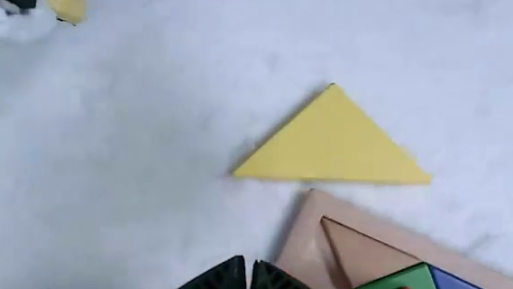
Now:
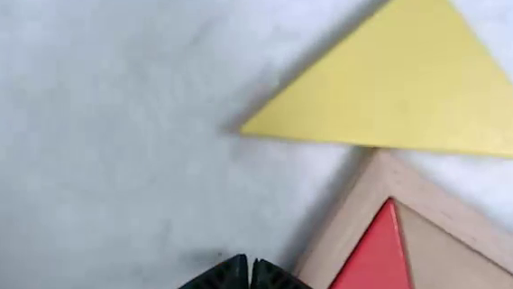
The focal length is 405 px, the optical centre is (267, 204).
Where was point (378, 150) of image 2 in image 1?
[316, 185]
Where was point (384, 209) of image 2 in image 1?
[321, 223]
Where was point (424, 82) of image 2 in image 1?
[337, 143]
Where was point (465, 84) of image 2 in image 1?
[361, 144]
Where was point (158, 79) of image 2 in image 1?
[180, 149]
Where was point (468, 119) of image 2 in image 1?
[365, 163]
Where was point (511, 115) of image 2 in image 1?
[390, 159]
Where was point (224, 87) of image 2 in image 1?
[220, 152]
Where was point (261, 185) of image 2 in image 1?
[246, 210]
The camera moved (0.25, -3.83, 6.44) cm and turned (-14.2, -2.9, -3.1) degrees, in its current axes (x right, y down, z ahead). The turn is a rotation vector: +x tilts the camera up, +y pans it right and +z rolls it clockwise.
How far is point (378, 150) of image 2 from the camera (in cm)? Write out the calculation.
In image 1: (316, 185)
Lens distortion: small
Without the rotation = (316, 185) rotated by (14.2, 2.9, 3.1) degrees = (343, 84)
Shift in y = 84 - 150 = -66 px
Pixels from centre = 84 - 204 = -120 px
Depth = (focal length * move down - pixels from centre * move ahead) / shift = (405 * (-3.83) - (-120) * 6.44) / (-66) = (-1551.15 - (-772.8)) / (-66) = -778.35 / (-66) = 11.8 cm
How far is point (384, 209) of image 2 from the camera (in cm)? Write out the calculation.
In image 1: (321, 223)
Lens distortion: small
Without the rotation = (321, 223) rotated by (14.2, 2.9, 3.1) degrees = (345, 125)
Shift in y = 125 - 209 = -84 px
Pixels from centre = 125 - 204 = -79 px
Depth = (focal length * move down - pixels from centre * move ahead) / shift = (405 * (-3.83) - (-79) * 6.44) / (-84) = (-1551.15 - (-508.76)) / (-84) = -1042.39 / (-84) = 12.4 cm
